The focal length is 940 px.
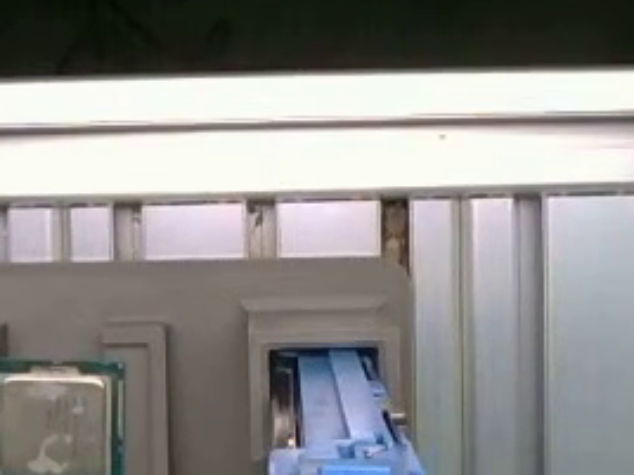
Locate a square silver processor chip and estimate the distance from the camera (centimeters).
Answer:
(60, 431), 25.7 centimeters

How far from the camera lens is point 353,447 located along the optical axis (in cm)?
16.5

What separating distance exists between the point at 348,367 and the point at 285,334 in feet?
0.095

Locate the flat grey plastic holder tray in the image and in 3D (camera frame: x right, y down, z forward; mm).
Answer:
(211,310), at (-30, 21, 269)

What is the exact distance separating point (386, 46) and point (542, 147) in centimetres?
80.7

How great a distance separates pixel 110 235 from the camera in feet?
0.897

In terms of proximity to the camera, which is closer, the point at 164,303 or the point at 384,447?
the point at 384,447

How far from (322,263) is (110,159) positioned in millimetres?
70

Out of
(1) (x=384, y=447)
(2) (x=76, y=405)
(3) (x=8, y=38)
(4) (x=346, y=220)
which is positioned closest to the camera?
(1) (x=384, y=447)

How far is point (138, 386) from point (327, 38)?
0.844 meters

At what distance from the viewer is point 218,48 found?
3.456 feet

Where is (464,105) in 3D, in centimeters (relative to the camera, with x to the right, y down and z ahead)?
(4.3, -3.9, 27.7)

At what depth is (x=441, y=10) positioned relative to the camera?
1.064 m

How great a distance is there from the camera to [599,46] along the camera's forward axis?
107.9 cm

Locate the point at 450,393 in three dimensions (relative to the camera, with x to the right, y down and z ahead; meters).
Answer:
(0.040, 0.046, 0.283)

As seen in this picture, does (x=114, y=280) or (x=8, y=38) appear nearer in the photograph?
(x=114, y=280)

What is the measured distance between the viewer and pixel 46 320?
264 mm

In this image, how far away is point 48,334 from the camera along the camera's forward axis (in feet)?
0.865

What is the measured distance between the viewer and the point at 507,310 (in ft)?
0.925
